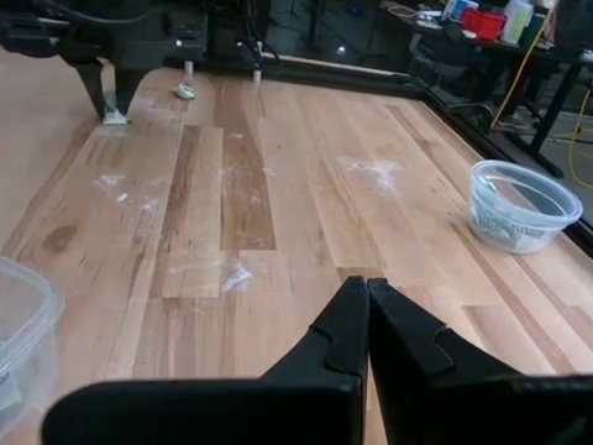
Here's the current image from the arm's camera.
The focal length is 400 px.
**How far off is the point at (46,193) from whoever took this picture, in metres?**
0.341

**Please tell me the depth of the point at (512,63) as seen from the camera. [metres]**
2.505

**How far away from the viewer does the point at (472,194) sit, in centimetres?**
37.6

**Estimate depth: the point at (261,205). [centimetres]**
37.3

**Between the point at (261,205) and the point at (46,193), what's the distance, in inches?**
6.8

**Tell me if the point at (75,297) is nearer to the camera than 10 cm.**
No

